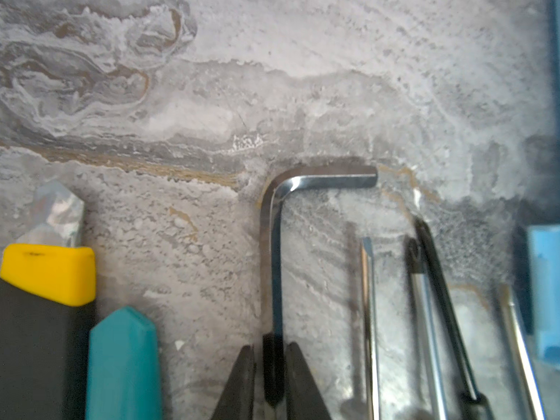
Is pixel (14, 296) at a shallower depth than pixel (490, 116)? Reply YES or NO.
YES

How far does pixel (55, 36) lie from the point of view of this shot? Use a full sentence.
From where the picture was taken, pixel (55, 36) is about 9.8 cm away.

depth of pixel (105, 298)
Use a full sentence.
Looking through the camera, pixel (105, 298) is about 9.4 cm away.

